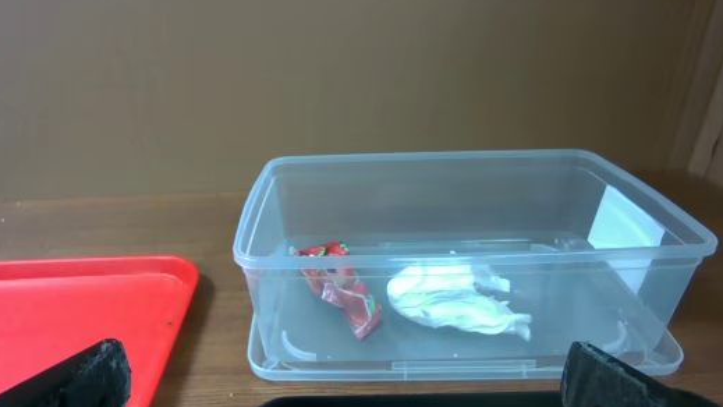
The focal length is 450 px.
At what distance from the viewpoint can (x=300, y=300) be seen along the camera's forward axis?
0.306m

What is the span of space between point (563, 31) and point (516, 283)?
39.9 cm

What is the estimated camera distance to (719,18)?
22.64 inches

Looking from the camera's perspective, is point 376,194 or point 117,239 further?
point 117,239

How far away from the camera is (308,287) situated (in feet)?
0.979

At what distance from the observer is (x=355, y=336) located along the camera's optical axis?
0.321m

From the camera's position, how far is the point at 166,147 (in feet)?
1.928

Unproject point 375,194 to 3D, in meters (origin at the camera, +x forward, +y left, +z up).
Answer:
(0.458, -0.014, 0.009)

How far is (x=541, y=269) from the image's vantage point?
292 millimetres

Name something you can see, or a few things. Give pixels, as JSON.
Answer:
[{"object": "clear bin", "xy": [463, 169]}]

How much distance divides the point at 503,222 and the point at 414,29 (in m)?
0.254

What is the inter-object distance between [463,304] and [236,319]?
195 millimetres

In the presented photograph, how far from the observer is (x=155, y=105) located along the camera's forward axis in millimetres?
562

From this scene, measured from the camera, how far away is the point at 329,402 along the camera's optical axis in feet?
0.862

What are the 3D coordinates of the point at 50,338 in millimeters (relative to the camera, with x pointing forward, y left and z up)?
(365, 258, -112)

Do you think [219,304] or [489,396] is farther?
[219,304]

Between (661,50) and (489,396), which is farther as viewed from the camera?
(661,50)

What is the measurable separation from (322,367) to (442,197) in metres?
0.212
